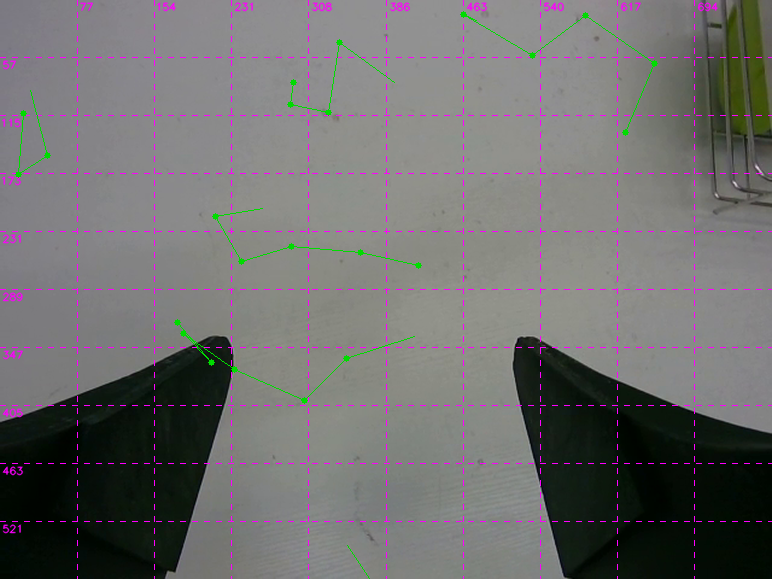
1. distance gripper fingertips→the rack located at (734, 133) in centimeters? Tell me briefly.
I'd put it at 42.9 centimeters.
